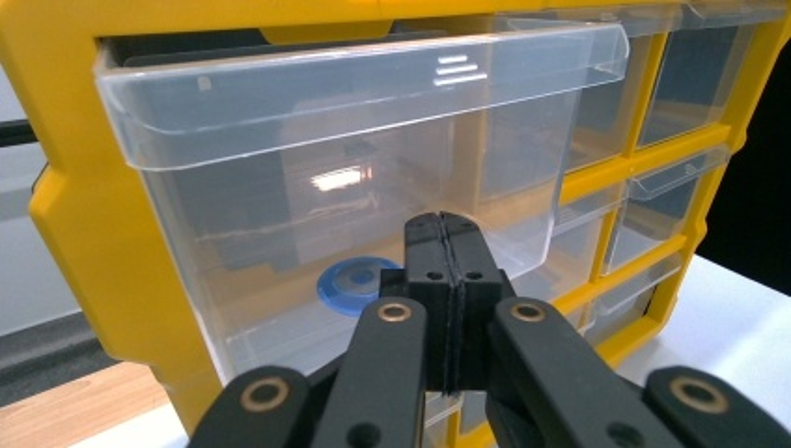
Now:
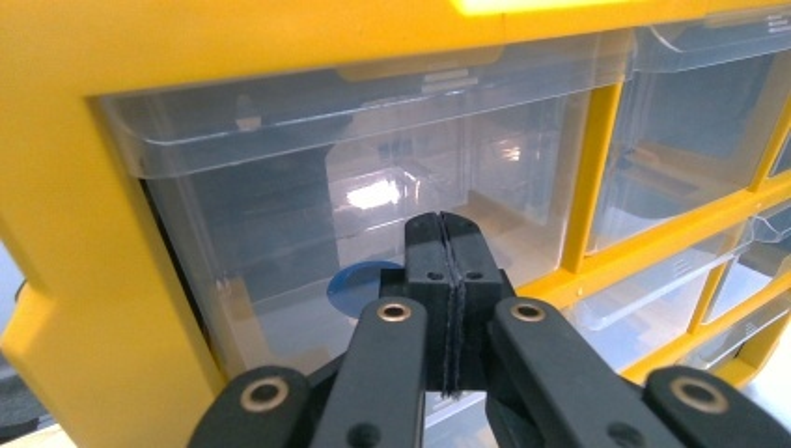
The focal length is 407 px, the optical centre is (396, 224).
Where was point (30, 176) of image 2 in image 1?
[59, 84]
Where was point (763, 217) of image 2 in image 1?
[637, 179]
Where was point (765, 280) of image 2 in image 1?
[653, 242]
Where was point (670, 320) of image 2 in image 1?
[572, 269]
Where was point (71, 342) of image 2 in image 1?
[79, 207]
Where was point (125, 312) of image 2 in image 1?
[116, 190]
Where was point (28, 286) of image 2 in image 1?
[49, 167]
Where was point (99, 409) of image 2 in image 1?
[95, 264]
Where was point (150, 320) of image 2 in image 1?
[132, 198]
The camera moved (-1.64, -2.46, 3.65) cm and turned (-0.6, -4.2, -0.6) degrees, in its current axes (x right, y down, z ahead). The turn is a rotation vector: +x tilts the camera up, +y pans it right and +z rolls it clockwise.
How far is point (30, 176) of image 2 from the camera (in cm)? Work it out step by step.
Same point in image 1: (59, 84)
Lens distortion: small
With the camera's turn undone = (59, 84) rotated by (0.6, 4.2, 0.6) degrees = (107, 84)
Shift in y = 84 - 176 = -92 px
Pixels from centre = 84 - 224 = -140 px
Depth = (focal length × move down - pixels from centre × move ahead) / shift = (407 × (-2.46) - (-140) × 3.65) / (-92) = (-1001.22 - (-511)) / (-92) = -490.22 / (-92) = 5.3 cm
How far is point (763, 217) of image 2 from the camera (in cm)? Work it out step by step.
Same point in image 1: (637, 179)
Lens distortion: small
With the camera's turn undone = (637, 179) rotated by (0.6, 4.2, 0.6) degrees = (680, 175)
Shift in x = 680 - 763 = -83 px
Pixels from centre = 680 - 396 = 284 px
Depth = (focal length × move right - pixels from centre × move ahead) / shift = (407 × (-1.64) - 284 × 3.65) / (-83) = (-667.48 - 1036.6) / (-83) = -1704.08 / (-83) = 20.5 cm
